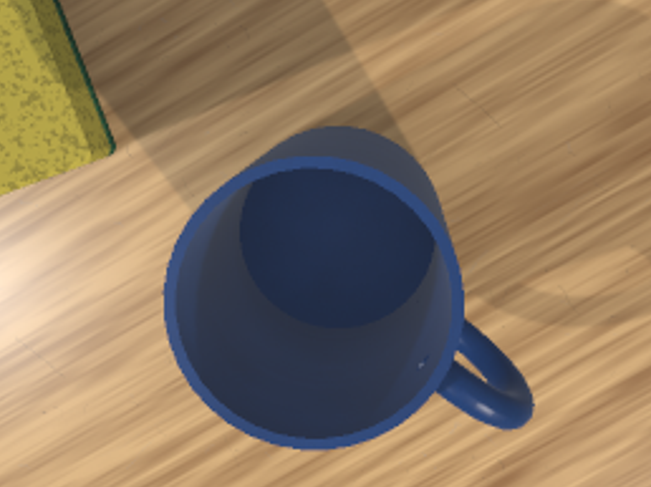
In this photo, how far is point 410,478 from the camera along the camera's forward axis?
0.363 meters

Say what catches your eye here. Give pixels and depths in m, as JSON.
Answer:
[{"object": "mug", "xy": [329, 299], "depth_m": 0.348}]

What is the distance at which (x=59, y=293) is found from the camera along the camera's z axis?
35.9 cm

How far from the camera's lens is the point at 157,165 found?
34.8cm

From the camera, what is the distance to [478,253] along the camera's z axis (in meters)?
0.345

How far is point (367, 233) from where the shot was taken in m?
0.343

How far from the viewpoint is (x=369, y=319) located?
13.72 inches

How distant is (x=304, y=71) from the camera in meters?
0.338
